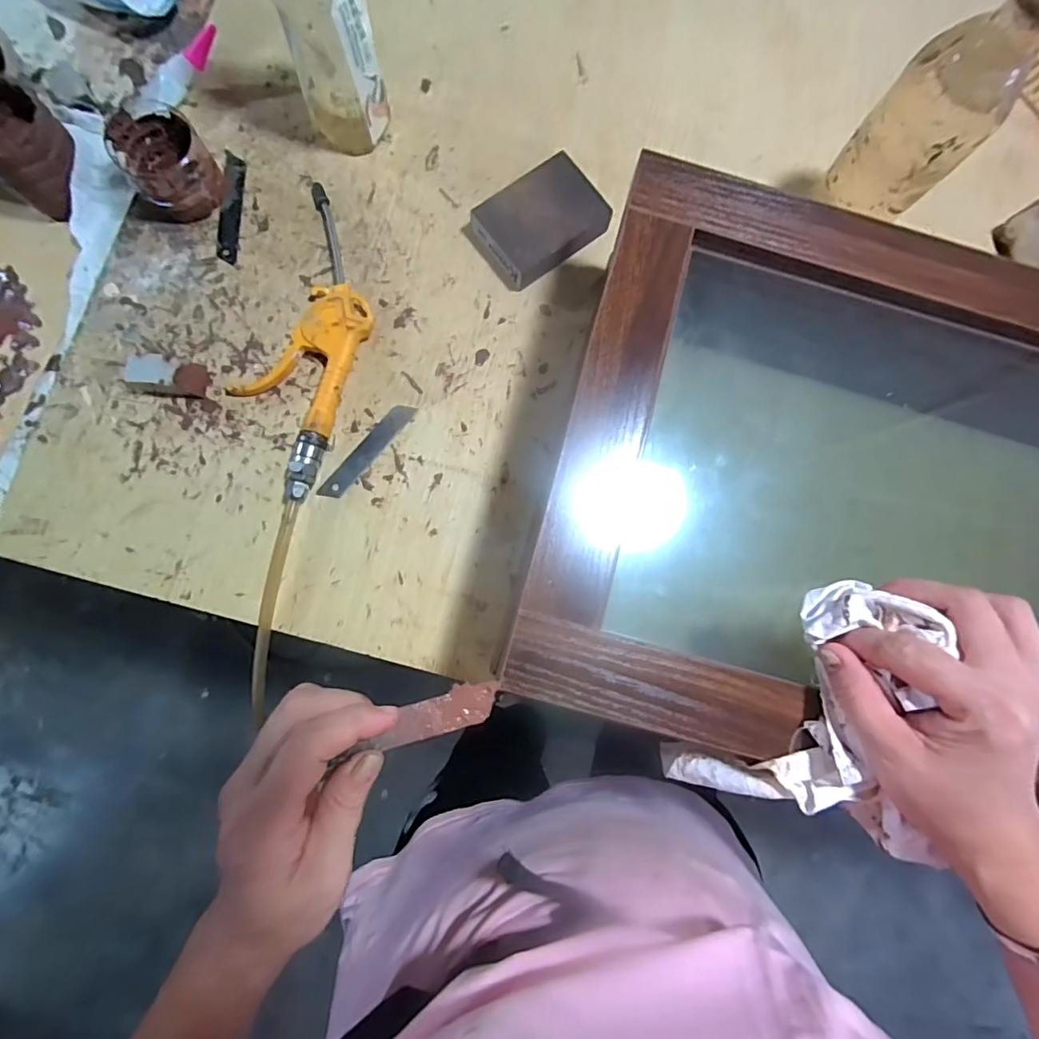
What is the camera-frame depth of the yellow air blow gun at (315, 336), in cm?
41.1
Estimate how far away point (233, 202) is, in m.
0.430
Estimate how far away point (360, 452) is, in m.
0.414
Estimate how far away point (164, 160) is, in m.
0.387
